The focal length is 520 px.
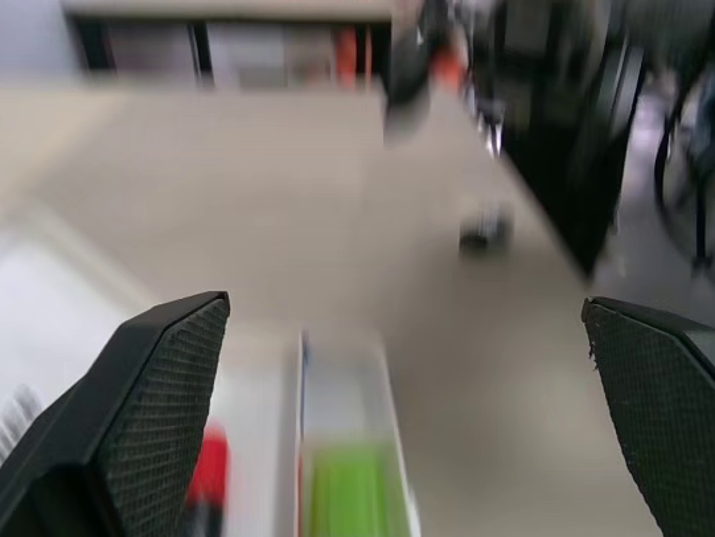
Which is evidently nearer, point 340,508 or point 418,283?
point 340,508

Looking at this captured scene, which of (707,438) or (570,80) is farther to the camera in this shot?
(570,80)

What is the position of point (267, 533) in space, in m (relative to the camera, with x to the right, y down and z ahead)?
(-0.032, 0.094, 0.181)

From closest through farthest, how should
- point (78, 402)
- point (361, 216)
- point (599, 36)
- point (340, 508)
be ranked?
1. point (78, 402)
2. point (340, 508)
3. point (599, 36)
4. point (361, 216)

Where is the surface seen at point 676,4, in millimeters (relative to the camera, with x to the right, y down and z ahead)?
(151, -125, 241)

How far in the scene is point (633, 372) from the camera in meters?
0.084

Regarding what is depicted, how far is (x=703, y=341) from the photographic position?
0.072 m

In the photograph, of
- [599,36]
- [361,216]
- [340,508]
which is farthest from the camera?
[361,216]

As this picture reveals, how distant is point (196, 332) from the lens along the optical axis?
87 millimetres

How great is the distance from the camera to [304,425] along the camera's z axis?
0.219m

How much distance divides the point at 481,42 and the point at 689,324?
21.1 centimetres

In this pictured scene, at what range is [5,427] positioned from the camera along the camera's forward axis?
0.148 meters

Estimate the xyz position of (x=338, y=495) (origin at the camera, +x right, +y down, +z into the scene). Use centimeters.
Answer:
(-0.6, 7.7, 17.4)

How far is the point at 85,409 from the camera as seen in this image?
0.204ft

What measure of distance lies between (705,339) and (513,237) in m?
0.295

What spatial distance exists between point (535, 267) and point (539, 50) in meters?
0.137

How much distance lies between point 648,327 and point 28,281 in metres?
0.198

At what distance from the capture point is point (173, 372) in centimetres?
7.6

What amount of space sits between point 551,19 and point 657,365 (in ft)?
0.679

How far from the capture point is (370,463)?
18.4 centimetres

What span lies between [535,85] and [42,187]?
1.236 feet

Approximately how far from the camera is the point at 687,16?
0.808 feet
